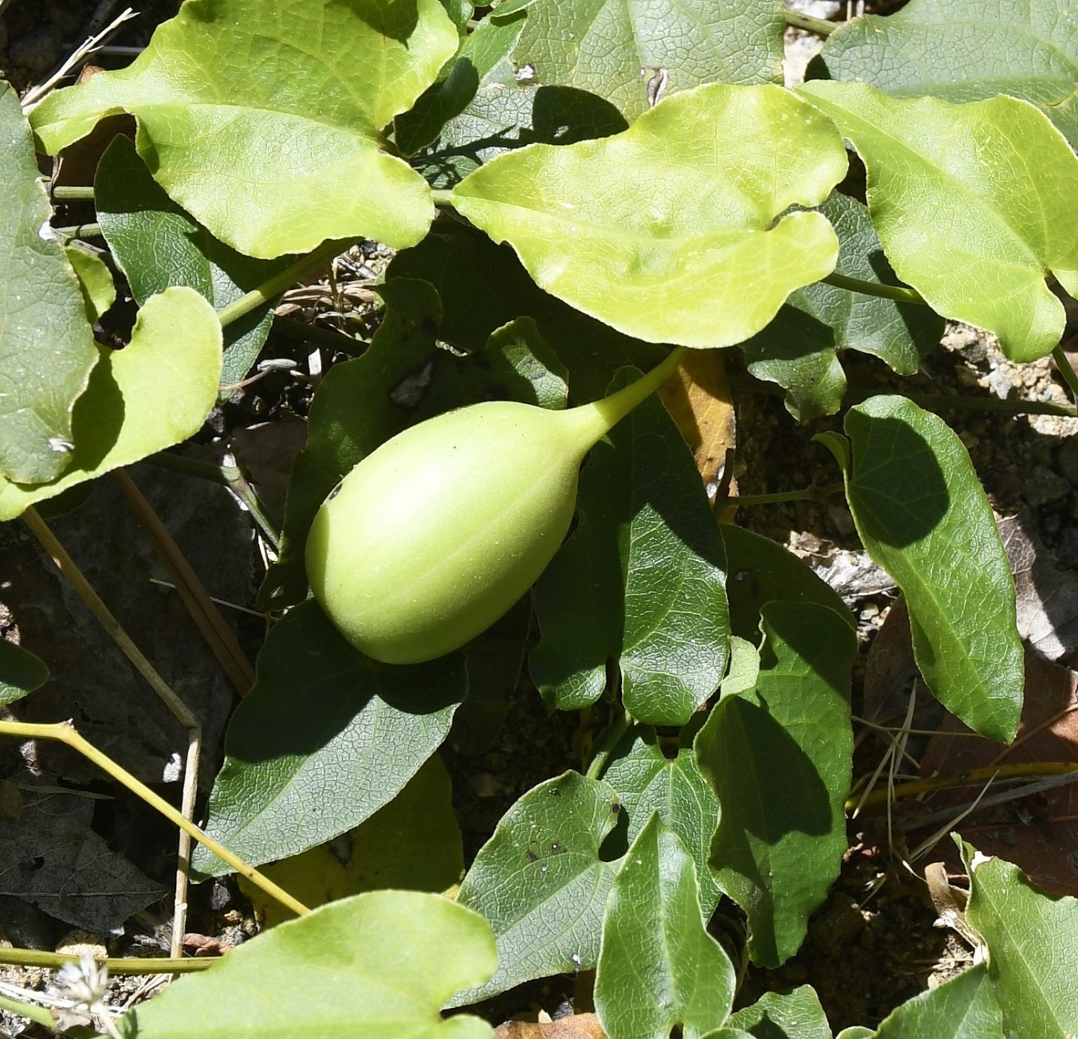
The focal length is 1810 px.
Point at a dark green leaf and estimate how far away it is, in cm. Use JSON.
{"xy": [783, 774], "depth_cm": 23.9}
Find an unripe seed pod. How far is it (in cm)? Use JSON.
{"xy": [455, 522], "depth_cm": 22.1}
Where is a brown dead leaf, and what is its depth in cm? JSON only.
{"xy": [703, 412], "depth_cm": 26.2}
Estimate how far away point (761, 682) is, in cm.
23.9
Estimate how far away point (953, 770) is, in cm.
27.7
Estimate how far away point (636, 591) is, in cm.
24.1
